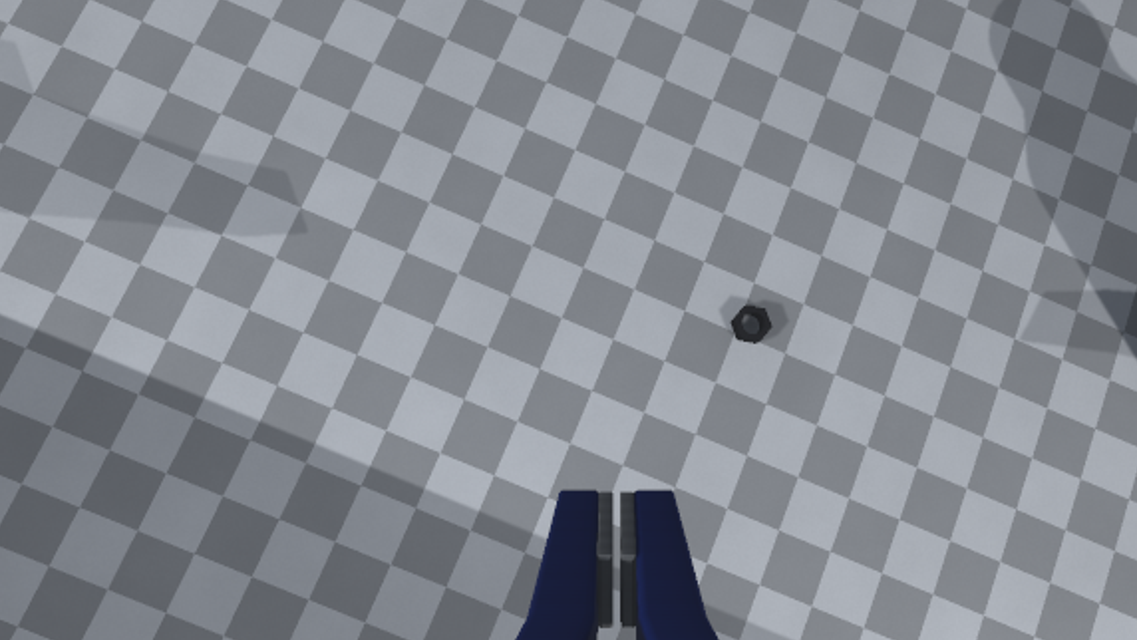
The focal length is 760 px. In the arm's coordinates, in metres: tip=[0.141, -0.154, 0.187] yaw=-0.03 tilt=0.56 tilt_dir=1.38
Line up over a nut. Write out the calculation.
Nut: at (762, 320)
Spot straight below the gripper: (579, 488)
Offset right in the picture ≈ 0.052 m
Offset up in the picture ≈ 0.048 m
Picture right, in the arm's axes = (cos(yaw), sin(yaw)) = (cos(-0.03), sin(-0.03)) = (1.000, -0.030)
Picture up, in the arm's axes = (-sin(yaw), cos(yaw)) = (0.030, 1.000)
Move = offset right × picture right + offset up × picture up = 0.052 × (1.000, -0.030) + 0.048 × (0.030, 1.000) = (0.053, 0.046) m
New position = tip + move = (0.141, -0.154) + (0.053, 0.046) = (0.194, -0.108) m
Length of the move = √(0.053² + 0.046²) = 0.070 m
Already lined up (within 0.02 m)? 0.070 ≥ 0.02, so no
